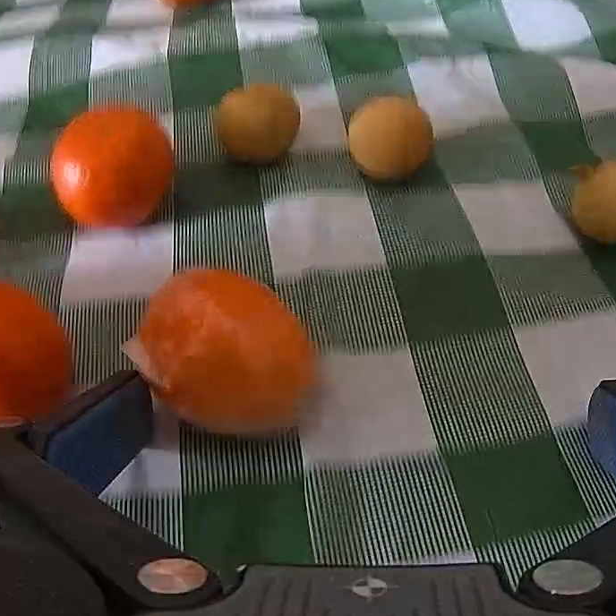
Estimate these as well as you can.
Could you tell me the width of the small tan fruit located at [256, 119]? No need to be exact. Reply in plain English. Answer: About 1 inch across.
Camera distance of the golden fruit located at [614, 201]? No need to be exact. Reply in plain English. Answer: 7 inches or so.
